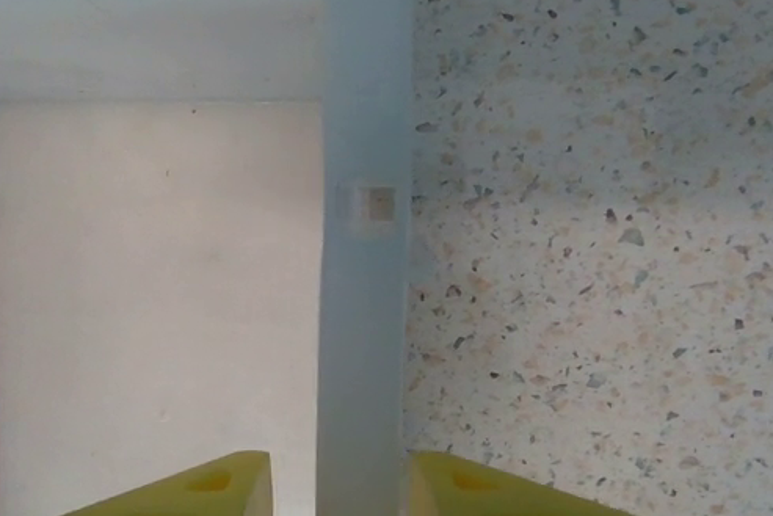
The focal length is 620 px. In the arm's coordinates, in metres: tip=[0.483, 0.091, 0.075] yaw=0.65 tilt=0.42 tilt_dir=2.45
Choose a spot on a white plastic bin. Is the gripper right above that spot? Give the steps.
White plastic bin: at (359, 264)
Where the gripper would land: (339, 480)
Error right in the image ≈ 0.005 m
Error up in the image ≈ 0.034 m
Image right, in the arm's axes = (cos(yaw), sin(yaw)) = (cos(0.65), sin(0.65)) = (0.796, 0.605)
Image up, in the arm's axes = (-sin(yaw), cos(yaw)) = (-0.605, 0.796)
Move = error right × image right + error up × image up = 0.005 × (0.796, 0.605) + 0.034 × (-0.605, 0.796) = (-0.017, 0.030) m
Goal = tip + move = (0.483, 0.091) + (-0.017, 0.030) = (0.466, 0.121) m
Distance to move = √((-0.017)² + 0.030²) = 0.034 m
Lined up (within 0.02 m)? 0.034 ≥ 0.02, so no
